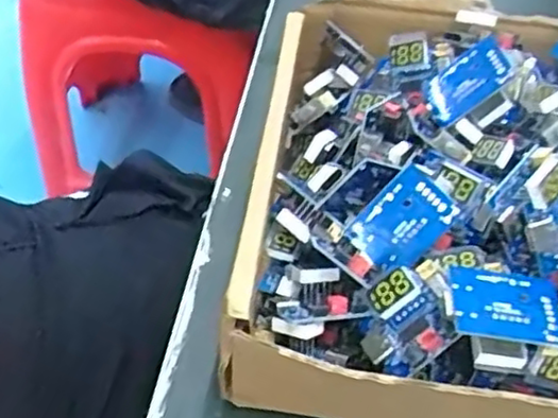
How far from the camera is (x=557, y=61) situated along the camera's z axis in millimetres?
249

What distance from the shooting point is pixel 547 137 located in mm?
209

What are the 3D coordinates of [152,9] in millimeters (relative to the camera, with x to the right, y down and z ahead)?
(-155, -246, 877)

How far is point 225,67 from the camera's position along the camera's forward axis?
35.61 inches

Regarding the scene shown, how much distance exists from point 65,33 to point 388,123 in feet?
2.750

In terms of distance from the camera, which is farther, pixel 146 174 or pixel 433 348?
pixel 146 174

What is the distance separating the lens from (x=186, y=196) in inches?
22.11

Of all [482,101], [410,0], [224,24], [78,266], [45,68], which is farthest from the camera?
[45,68]

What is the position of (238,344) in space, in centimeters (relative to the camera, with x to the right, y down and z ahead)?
(-1.1, 3.5, 18.6)

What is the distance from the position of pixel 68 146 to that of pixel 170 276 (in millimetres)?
654

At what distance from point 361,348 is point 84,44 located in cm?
85.9

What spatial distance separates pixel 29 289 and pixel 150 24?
51.9cm

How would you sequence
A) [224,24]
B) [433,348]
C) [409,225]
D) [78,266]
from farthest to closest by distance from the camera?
[224,24], [78,266], [409,225], [433,348]

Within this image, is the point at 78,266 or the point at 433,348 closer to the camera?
the point at 433,348

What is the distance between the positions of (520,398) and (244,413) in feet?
0.287

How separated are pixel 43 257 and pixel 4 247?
1.00 inches

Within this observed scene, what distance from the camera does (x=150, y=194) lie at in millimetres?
562

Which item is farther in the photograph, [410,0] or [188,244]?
[188,244]

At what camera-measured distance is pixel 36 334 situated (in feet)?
1.517

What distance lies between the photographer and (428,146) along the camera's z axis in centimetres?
22.2

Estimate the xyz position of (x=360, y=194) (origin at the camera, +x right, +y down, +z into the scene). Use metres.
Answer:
(0.024, -0.004, 0.211)

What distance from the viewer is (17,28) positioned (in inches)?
39.49

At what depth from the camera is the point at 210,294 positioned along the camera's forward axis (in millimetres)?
253
